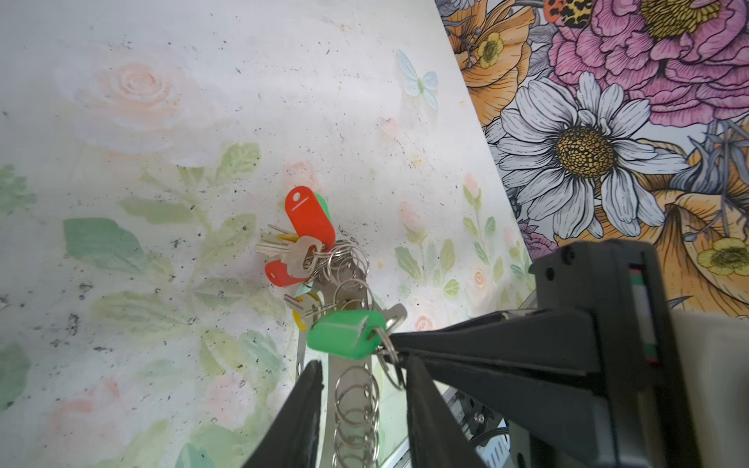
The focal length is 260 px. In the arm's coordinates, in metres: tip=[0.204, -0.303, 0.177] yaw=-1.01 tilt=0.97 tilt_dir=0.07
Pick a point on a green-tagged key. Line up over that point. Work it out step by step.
Green-tagged key: at (336, 343)
Going straight down, the gripper lands at: (251, 350)
Gap right in the picture ≈ 0.004 m
Gap up in the picture ≈ 0.010 m
Picture right, in the arm's axes = (cos(yaw), sin(yaw)) = (cos(-1.01), sin(-1.01)) = (0.532, -0.847)
Picture up, in the arm's axes = (-sin(yaw), cos(yaw)) = (0.847, 0.532)
Move = gap right * picture right + gap up * picture up = 0.004 * (0.532, -0.847) + 0.010 * (0.847, 0.532) = (0.011, 0.002) m
Goal = tip + move = (0.204, -0.303) + (0.011, 0.002) = (0.215, -0.301) m
Length of the move = sqrt(0.011^2 + 0.002^2) = 0.011 m
Lined up before moving (within 0.02 m)? 0.011 < 0.02, so yes
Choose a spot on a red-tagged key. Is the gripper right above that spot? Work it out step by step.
Red-tagged key: at (277, 273)
Going straight down, the gripper lands at: (251, 350)
Gap right in the picture ≈ 0.012 m
Gap up in the picture ≈ 0.060 m
Picture right, in the arm's axes = (cos(yaw), sin(yaw)) = (cos(-1.01), sin(-1.01)) = (0.532, -0.847)
Picture up, in the arm's axes = (-sin(yaw), cos(yaw)) = (0.847, 0.532)
Move = gap right * picture right + gap up * picture up = 0.012 * (0.532, -0.847) + 0.060 * (0.847, 0.532) = (0.057, 0.022) m
Goal = tip + move = (0.204, -0.303) + (0.057, 0.022) = (0.261, -0.281) m
Length of the move = sqrt(0.057^2 + 0.022^2) = 0.061 m
Lined up (within 0.02 m)? 0.061 >= 0.02, so no
